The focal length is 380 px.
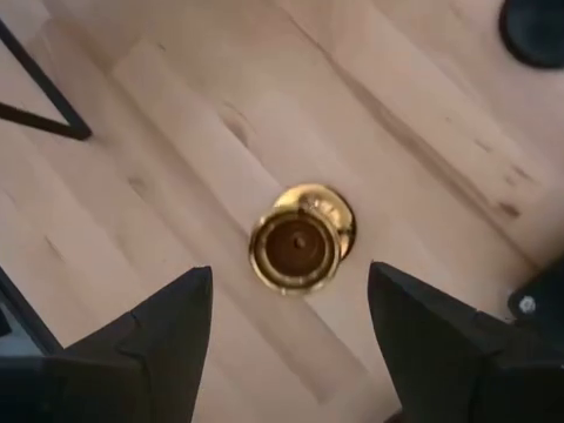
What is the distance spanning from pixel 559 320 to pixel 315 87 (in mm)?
225

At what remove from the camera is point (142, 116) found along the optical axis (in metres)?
0.309

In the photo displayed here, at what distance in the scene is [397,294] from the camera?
3.50 inches

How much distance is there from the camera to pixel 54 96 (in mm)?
318

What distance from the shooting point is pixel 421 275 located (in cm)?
28.2

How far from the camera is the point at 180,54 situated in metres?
0.303

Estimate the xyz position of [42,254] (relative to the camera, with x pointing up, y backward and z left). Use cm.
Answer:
(-3.8, -32.4, 21.3)

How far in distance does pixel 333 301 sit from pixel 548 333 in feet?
0.450

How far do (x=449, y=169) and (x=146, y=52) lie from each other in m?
0.254

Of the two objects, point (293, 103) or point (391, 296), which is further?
point (293, 103)

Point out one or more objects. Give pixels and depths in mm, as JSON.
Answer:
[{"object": "gold candle stick holder", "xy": [299, 239], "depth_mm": 283}]

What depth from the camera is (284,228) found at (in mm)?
283

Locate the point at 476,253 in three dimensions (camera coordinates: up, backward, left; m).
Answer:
(-0.030, -0.276, -0.137)

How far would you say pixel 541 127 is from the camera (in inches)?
10.55

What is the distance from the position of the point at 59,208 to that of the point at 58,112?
8.4cm

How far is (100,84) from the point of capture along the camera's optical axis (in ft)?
1.030

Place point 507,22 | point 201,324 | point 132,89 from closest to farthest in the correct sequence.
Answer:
point 201,324 < point 507,22 < point 132,89
